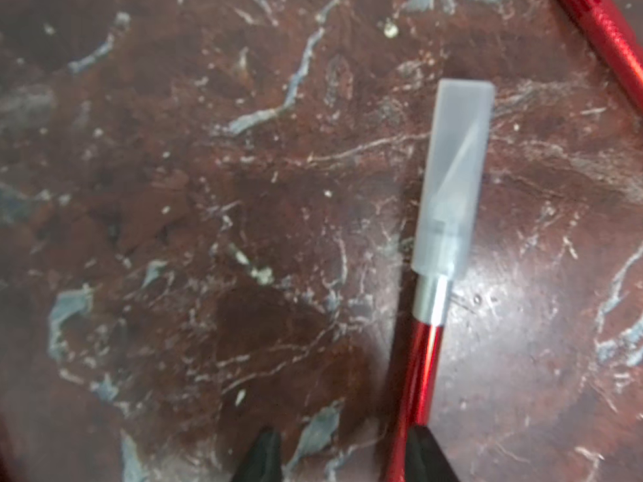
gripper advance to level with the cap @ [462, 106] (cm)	3.5
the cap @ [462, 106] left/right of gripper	right
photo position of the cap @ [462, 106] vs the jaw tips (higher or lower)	higher
